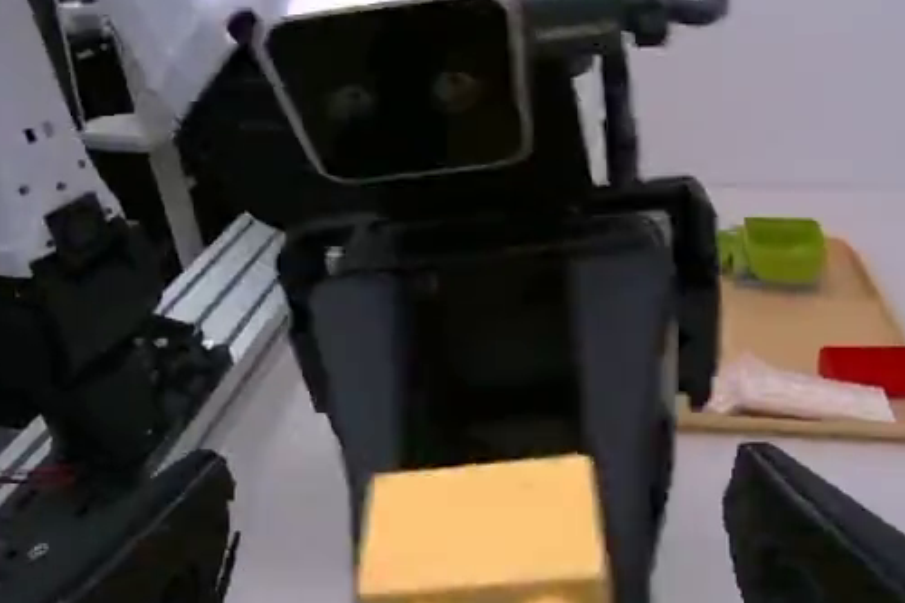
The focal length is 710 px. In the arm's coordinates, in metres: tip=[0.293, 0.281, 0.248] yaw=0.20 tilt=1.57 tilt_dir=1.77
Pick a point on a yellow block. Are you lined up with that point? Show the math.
Yellow block: at (482, 556)
Spot straight below the gripper: (484, 495)
Offset right in the image ~ -0.001 m
Offset up in the image ~ -0.009 m
Image right, in the arm's axes = (cos(yaw), sin(yaw)) = (cos(0.20), sin(0.20)) = (0.980, 0.199)
Image up, in the arm's axes = (-sin(yaw), cos(yaw)) = (-0.199, 0.980)
Move = offset right * image right + offset up * image up = -0.001 * (0.980, 0.199) + (-0.009) * (-0.199, 0.980) = (0.001, -0.009) m
Goal = tip + move = (0.293, 0.281) + (0.001, -0.009) = (0.294, 0.272) m
Length of the move = sqrt(0.001**2 + (-0.009)**2) = 0.009 m
Lined up (within 0.02 m)? 0.009 < 0.02, so yes
